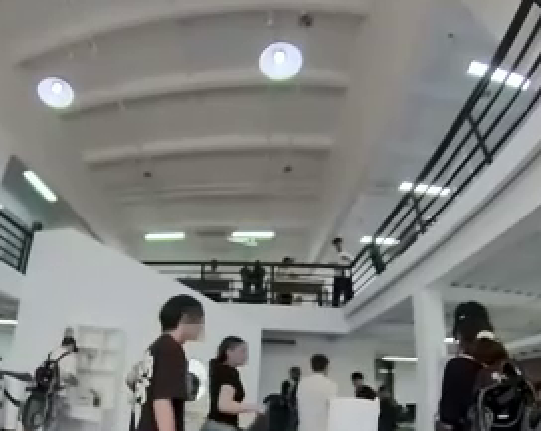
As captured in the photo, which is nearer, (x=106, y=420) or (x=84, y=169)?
(x=106, y=420)

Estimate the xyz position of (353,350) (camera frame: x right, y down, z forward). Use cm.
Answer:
(176.8, 252.3, 584.5)

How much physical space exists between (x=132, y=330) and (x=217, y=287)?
2.329 m

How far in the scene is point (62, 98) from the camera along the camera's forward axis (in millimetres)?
3730

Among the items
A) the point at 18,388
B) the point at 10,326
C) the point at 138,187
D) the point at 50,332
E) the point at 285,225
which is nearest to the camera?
the point at 18,388

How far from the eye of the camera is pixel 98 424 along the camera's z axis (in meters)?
2.656

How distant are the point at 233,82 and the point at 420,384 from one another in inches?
201.74

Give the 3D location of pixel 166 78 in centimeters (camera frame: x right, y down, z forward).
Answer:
(-158.8, -243.1, 512.4)

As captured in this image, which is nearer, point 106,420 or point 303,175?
point 106,420

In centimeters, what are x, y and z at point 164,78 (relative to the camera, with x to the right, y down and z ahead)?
(-161.9, -243.4, 511.2)

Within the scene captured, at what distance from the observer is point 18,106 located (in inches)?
162.86

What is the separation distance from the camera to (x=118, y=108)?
17.379ft

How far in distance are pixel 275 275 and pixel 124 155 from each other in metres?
3.963

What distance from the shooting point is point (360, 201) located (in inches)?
289.35

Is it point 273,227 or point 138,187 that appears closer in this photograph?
point 138,187

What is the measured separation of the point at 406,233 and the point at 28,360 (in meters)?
5.852

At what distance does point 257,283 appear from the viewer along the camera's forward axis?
578.5cm

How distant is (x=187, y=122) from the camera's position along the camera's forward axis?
5.892 meters

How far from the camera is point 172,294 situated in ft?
12.819

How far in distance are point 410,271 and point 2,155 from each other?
6167 mm

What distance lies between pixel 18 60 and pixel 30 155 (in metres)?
1.680

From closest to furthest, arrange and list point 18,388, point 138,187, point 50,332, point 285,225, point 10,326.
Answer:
point 18,388 < point 50,332 < point 10,326 < point 138,187 < point 285,225

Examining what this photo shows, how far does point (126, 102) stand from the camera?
5242mm
